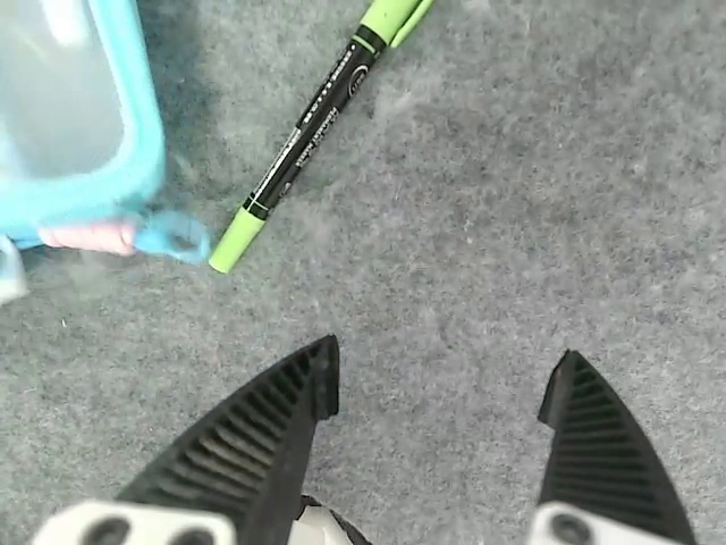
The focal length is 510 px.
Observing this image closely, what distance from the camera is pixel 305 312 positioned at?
0.203 m

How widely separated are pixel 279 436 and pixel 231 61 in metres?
0.138

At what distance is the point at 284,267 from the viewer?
19.8 cm

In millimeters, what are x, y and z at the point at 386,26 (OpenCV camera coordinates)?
(4, -82, 171)

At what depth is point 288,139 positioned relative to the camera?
18.3 centimetres

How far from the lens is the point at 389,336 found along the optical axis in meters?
0.207

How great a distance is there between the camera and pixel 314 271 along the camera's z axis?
199 millimetres

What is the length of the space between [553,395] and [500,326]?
3.69 inches

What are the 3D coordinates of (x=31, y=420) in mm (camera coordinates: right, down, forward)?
(-141, 61, 211)

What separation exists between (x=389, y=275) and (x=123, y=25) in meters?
0.121

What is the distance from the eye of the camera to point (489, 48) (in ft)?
0.595

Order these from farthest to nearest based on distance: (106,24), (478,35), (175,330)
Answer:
(175,330) → (478,35) → (106,24)

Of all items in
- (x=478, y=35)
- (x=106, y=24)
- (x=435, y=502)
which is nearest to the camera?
(x=106, y=24)

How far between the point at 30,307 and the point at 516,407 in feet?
0.654

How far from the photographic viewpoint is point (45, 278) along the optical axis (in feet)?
0.643

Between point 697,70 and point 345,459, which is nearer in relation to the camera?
point 697,70

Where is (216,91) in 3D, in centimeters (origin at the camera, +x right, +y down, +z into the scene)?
(-5.6, -6.4, 18.2)

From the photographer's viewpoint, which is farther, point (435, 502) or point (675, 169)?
point (435, 502)

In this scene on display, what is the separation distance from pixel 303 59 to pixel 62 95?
85 mm

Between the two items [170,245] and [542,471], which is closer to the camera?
[170,245]

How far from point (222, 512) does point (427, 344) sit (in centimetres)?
13.8

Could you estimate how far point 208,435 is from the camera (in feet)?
0.304

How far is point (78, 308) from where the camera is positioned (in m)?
0.200
